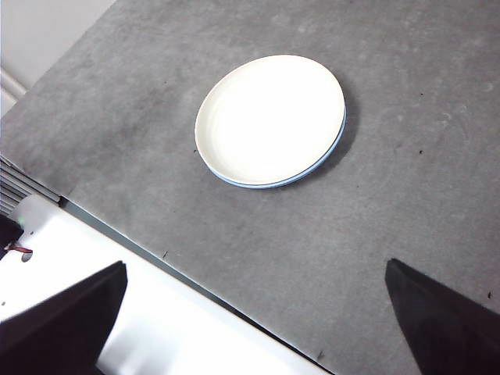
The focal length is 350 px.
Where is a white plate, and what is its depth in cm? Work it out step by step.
Location: (269, 121)
Edges: (201, 156), (340, 87)
Span in pixels = sqrt((340 - 201)^2 + (156 - 87)^2) = 155 px
True span ≈ 19.9 cm
Depth = focal length * true span / span in pixels = 350 * 19.9 / 155 = 44.9 cm
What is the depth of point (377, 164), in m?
0.412
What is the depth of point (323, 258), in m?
0.377
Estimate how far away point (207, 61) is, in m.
0.608
